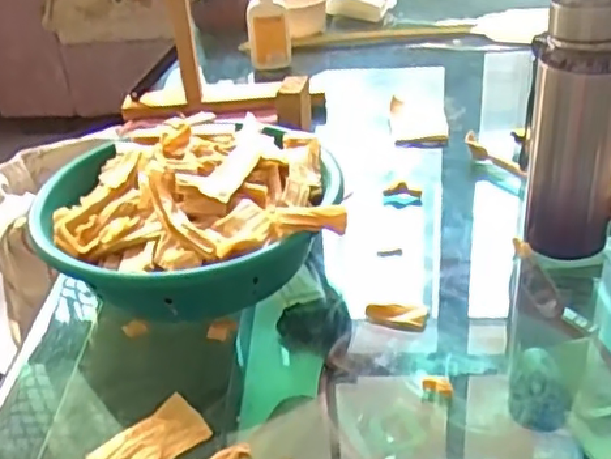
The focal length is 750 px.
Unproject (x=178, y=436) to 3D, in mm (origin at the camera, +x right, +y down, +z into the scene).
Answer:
(-89, 145, 520)

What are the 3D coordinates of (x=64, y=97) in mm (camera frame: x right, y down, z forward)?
(-674, -369, 2100)

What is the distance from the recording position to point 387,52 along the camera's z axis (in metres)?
1.250

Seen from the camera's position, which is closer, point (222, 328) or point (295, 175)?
point (222, 328)

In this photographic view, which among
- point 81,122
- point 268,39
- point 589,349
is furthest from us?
point 81,122

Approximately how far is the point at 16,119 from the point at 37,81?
148 mm

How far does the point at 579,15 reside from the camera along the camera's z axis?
572 millimetres

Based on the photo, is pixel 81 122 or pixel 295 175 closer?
pixel 295 175

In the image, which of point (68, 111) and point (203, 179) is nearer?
point (203, 179)

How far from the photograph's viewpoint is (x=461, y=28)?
118.0 centimetres

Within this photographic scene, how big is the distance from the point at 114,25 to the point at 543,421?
153.6cm

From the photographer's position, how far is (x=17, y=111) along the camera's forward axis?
86.48 inches

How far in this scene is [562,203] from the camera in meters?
0.644

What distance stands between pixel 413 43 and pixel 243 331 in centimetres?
55.9

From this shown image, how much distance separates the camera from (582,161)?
0.620 m

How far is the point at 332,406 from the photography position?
888mm

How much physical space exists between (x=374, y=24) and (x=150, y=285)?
808 millimetres

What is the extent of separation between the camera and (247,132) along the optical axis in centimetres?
72.6

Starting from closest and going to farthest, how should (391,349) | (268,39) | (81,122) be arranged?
(391,349) → (268,39) → (81,122)

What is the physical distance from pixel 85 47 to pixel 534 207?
62.23 inches

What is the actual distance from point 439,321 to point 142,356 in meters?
0.381

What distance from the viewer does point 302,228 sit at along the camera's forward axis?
58.8cm

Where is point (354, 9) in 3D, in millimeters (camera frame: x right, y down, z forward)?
(80, -359, 1230)
